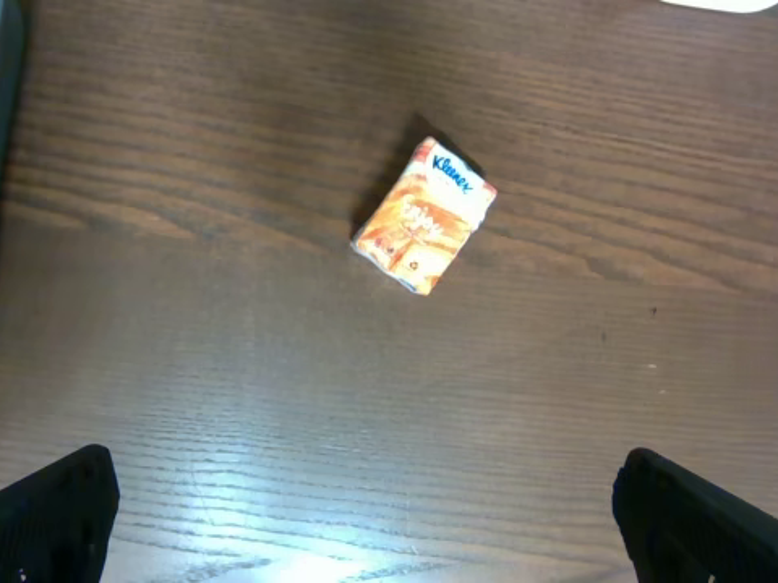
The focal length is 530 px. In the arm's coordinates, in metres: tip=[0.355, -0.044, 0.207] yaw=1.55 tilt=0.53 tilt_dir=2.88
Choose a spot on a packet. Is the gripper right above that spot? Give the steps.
Packet: pixel (425, 221)
Going straight down, the gripper lands at: (311, 370)
Offset right in the picture ≈ 0.060 m
Offset up in the picture ≈ 0.084 m
Picture right, in the arm's axes = (cos(yaw), sin(yaw)) = (cos(1.55), sin(1.55)) = (0.021, 1.000)
Picture up, in the arm's axes = (-sin(yaw), cos(yaw)) = (-1.000, 0.021)
Move = offset right · picture right + offset up · picture up = 0.060 · (0.021, 1.000) + 0.084 · (-1.000, 0.021) = (-0.083, 0.062) m
Goal = tip + move = (0.355, -0.044) + (-0.083, 0.062) = (0.272, 0.018) m
Distance to move = √((-0.083)² + 0.062²) = 0.104 m
Lined up (within 0.02 m)? 0.104 ≥ 0.02, so no
